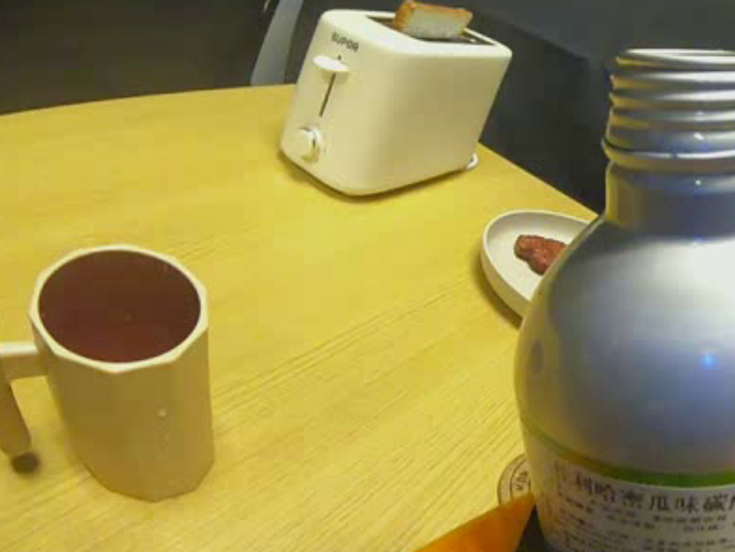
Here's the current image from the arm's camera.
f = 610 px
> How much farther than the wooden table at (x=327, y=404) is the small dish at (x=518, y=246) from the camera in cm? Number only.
18.2
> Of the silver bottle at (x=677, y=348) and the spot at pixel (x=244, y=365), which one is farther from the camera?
spot at pixel (x=244, y=365)
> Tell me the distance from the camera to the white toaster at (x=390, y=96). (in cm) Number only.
52.3
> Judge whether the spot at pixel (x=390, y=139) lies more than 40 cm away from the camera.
yes
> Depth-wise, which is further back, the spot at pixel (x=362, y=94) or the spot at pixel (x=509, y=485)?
spot at pixel (x=362, y=94)
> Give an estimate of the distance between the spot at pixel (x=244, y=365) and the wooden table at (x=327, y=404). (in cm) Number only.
6.0
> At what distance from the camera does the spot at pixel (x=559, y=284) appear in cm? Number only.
9.5
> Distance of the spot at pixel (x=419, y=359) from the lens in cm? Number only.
40.0
